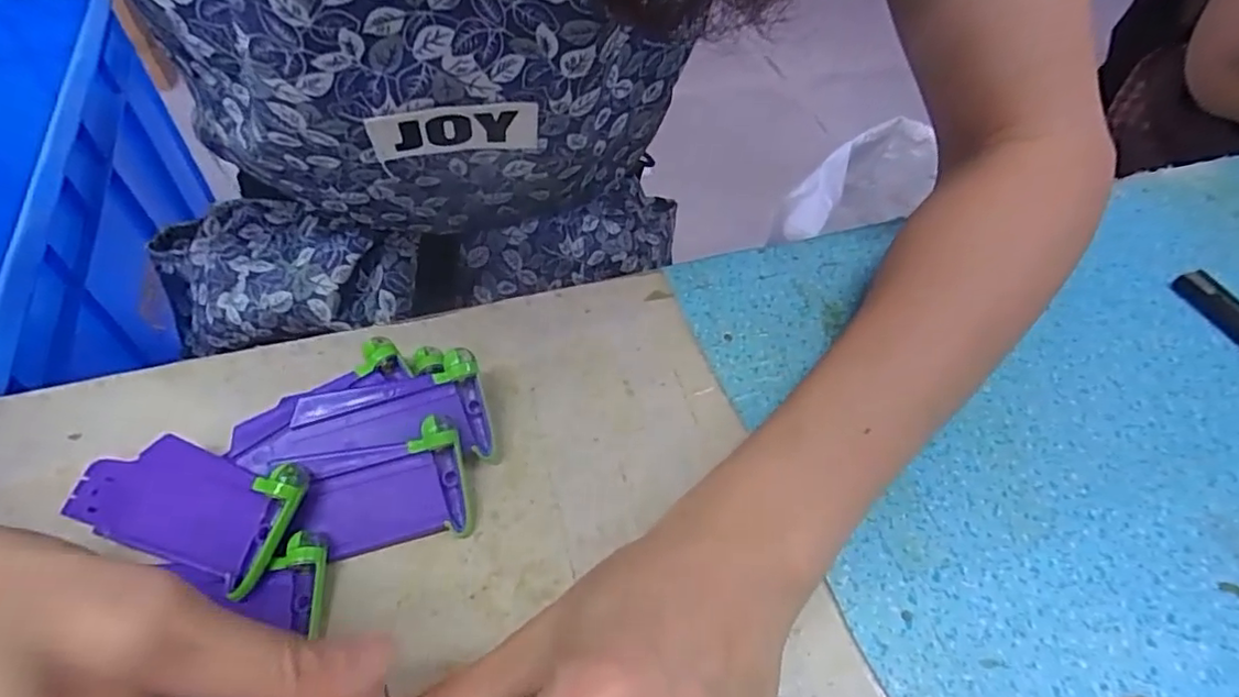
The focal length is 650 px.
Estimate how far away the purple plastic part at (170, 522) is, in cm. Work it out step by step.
Edges: (90, 464), (261, 544)
Physical span ~ 6.7 cm
Span in the image = sqrt((261 - 90)**2 + (544 - 464)**2) = 189 px
Distance = focal length * physical span / span in the image = 650 * 6.7 / 189 = 23.0 cm
